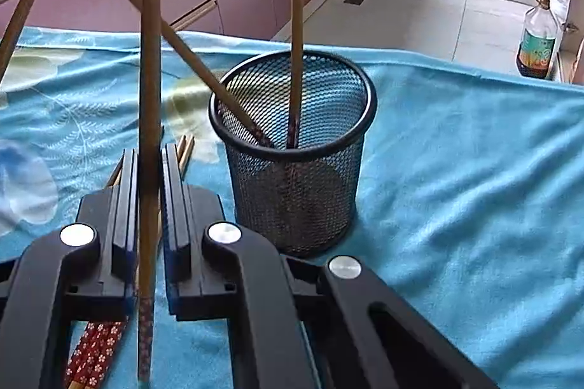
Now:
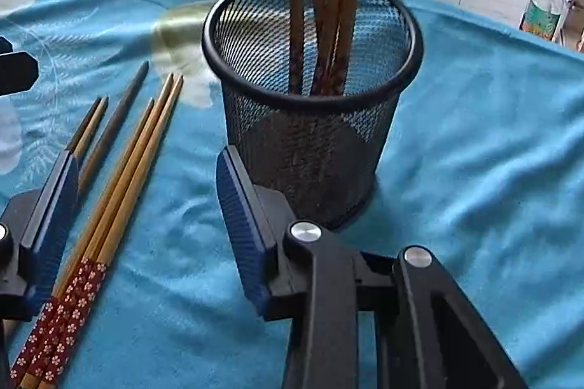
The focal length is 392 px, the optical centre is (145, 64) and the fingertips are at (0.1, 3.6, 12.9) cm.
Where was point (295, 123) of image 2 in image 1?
[286, 171]
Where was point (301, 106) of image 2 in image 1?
[285, 157]
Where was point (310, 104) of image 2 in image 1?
[291, 155]
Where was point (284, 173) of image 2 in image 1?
[277, 209]
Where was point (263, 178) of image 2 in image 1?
[262, 214]
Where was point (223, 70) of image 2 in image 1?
[223, 132]
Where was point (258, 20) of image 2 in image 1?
[257, 87]
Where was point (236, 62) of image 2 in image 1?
[237, 125]
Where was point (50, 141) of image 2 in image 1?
[83, 195]
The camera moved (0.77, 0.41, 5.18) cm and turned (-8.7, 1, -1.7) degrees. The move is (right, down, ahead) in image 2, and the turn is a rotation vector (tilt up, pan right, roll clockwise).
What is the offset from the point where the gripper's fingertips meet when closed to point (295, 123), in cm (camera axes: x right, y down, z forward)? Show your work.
In image 1: (286, 171)
Lens distortion: too large to triangulate
Depth by eye ≈ 12.5 cm
Right of the camera ≈ 5.1 cm
Down from the camera ≈ 2.0 cm
From the fingertips = (right, down, depth) - fingertips = (5.1, 2.0, 12.5) - (0.1, 3.6, 12.9) = (5.0, -1.6, -0.4) cm
Would the fingertips close on that exact spot? maybe
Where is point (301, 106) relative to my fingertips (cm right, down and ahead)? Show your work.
In image 1: (285, 157)
Lens distortion: small
With the camera's turn undone = (285, 157) rotated by (8.7, -1, 1.7) degrees = (272, 99)
Parallax in x = 272 - 301 = -29 px
Pixels from centre = 272 - 145 = 127 px
Depth = (focal length · move right - pixels from centre · move ahead) / parallax = (392 · 0.77 - 127 · 5.18) / (-29) = (301.84 - 657.86) / (-29) = -356.02 / (-29) = 12.3 cm
Right of the camera ≈ 5.2 cm
Down from the camera ≈ 1.4 cm
From the fingertips = (right, down, depth) - fingertips = (5.2, 1.4, 12.3) - (0.1, 3.6, 12.9) = (5.1, -2.2, -0.6) cm
Would the fingertips close on that exact spot? no
